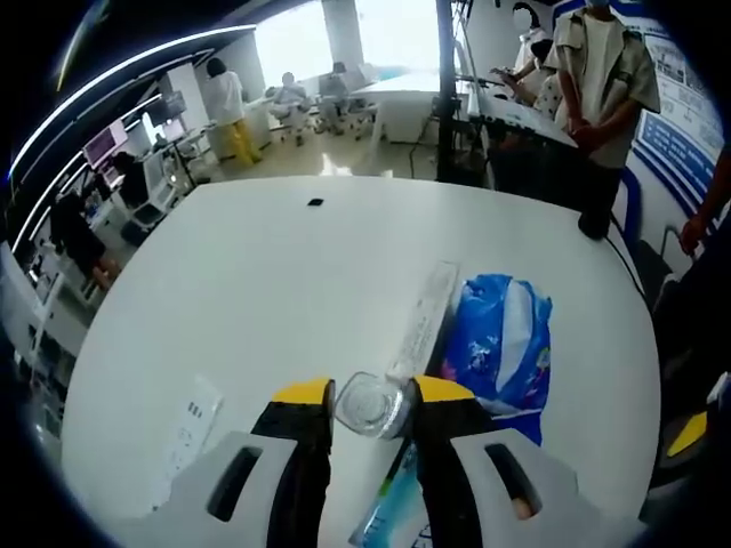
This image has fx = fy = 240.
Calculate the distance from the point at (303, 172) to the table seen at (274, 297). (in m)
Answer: about 2.25 m
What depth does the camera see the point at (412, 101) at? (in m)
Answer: about 1.39 m
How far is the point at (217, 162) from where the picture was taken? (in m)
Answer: about 3.12 m
